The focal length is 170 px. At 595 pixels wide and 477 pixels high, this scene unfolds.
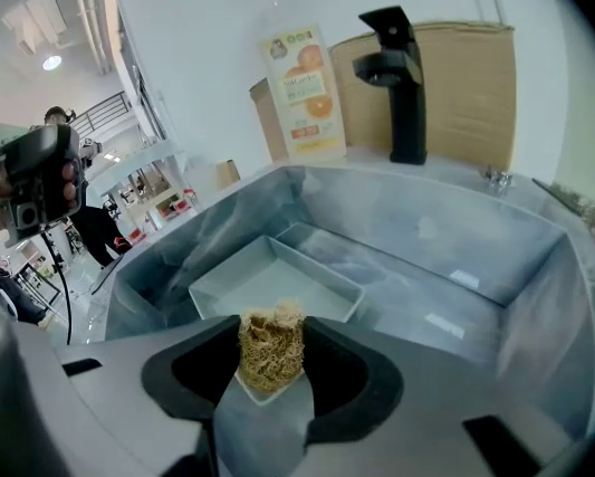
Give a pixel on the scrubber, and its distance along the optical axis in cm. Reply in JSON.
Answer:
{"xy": [272, 358], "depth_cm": 8.5}

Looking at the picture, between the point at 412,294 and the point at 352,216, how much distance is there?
144mm

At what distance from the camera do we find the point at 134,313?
0.17 m

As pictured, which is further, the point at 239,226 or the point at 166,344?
the point at 239,226

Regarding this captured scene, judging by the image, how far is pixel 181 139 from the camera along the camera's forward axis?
1172 millimetres

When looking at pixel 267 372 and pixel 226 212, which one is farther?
pixel 226 212

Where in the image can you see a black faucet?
[395, 80]

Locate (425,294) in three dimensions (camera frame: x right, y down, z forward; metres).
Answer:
(0.174, 0.074, 0.197)

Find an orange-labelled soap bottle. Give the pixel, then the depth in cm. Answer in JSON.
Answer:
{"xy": [306, 89], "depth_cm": 19.2}

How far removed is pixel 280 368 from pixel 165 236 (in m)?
0.23

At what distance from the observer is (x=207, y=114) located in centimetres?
67.6

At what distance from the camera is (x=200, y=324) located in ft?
0.23

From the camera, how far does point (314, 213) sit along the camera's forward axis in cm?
33.3

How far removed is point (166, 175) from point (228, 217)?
40.70 inches

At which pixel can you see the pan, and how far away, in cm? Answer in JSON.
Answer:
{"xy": [257, 279], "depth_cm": 26.9}

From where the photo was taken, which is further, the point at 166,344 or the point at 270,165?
the point at 270,165

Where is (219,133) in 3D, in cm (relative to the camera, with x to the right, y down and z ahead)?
(-38.3, -53.5, 71.0)

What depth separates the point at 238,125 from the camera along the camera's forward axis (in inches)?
22.81

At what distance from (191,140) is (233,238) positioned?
1.26m

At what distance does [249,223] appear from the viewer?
294 mm

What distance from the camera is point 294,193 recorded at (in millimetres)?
338
